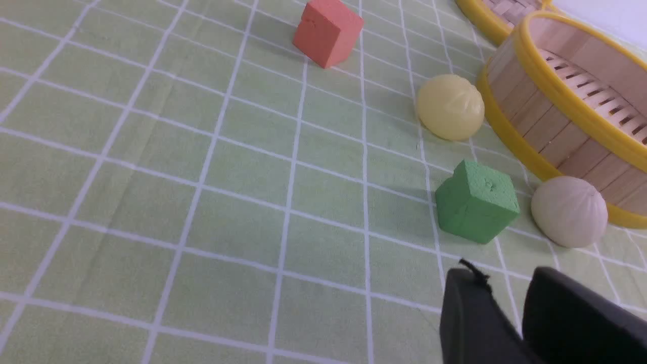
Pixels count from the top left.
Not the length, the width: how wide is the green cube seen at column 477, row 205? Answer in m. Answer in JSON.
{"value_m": 0.050}

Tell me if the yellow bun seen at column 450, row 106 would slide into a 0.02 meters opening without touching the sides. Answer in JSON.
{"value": false}

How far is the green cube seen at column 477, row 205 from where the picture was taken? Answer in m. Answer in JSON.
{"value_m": 0.271}

